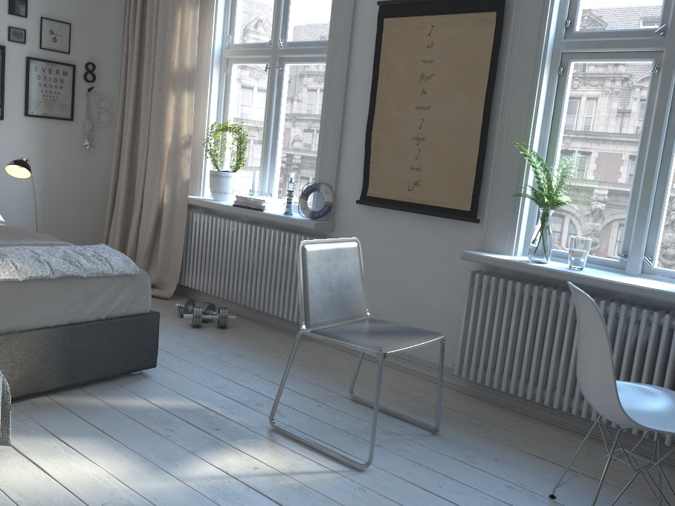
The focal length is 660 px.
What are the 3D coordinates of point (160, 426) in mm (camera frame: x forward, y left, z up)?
(2667, 721, -707)

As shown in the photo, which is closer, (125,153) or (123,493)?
(123,493)

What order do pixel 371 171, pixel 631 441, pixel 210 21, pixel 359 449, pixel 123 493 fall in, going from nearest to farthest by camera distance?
pixel 123 493
pixel 359 449
pixel 631 441
pixel 371 171
pixel 210 21

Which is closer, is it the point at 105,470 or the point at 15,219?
the point at 105,470

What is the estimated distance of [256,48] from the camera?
4.47m

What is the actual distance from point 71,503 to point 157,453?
0.42m

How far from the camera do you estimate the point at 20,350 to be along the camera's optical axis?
2680 mm

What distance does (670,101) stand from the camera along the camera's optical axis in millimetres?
2891

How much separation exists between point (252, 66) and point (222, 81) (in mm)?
271

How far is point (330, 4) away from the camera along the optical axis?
4105 millimetres

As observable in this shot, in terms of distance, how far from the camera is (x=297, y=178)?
4355mm

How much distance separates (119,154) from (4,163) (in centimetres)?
79

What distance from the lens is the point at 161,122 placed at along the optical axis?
4.57 metres

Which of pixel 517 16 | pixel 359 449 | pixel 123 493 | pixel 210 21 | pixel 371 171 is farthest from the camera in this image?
pixel 210 21

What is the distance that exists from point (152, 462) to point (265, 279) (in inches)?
76.8

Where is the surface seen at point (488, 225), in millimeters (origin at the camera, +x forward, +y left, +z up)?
(3350, -765, 139)

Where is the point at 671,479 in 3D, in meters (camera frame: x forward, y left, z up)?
(2.70, -1.36, -0.92)

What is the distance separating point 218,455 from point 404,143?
1954 mm

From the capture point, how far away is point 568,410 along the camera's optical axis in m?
3.04

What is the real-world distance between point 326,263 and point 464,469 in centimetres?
100

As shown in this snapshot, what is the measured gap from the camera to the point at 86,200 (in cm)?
517

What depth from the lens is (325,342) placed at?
4052 mm

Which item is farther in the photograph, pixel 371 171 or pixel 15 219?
pixel 15 219
